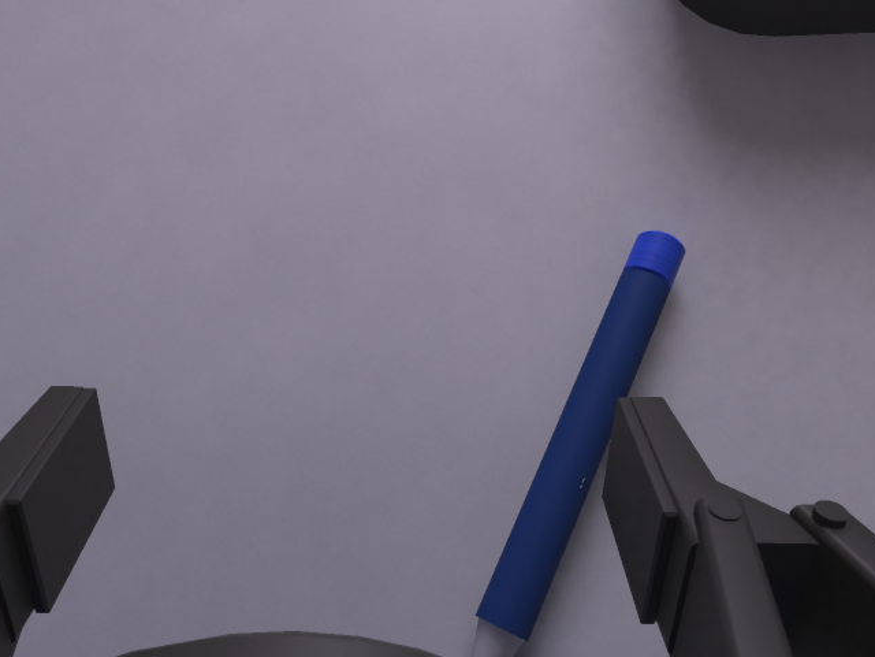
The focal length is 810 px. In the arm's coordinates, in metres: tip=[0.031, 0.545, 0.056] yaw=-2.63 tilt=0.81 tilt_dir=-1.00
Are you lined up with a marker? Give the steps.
Marker: pixel (576, 448)
Spot straight below the gripper: (377, 474)
Error right in the image ≈ 0.044 m
Error up in the image ≈ 0.004 m
Image right, in the arm's axes = (cos(yaw), sin(yaw)) = (cos(-2.63), sin(-2.63)) = (-0.872, -0.490)
Image up, in the arm's axes = (-sin(yaw), cos(yaw)) = (0.490, -0.872)
Move = error right * image right + error up * image up = 0.044 * (-0.872, -0.490) + 0.004 * (0.490, -0.872) = (-0.036, -0.025) m
Target = tip + move = (0.031, 0.545) + (-0.036, -0.025) = (-0.005, 0.520) m
Length of the move = sqrt((-0.036)^2 + (-0.025)^2) = 0.044 m
Lined up (within 0.02 m)? 0.044 >= 0.02, so no
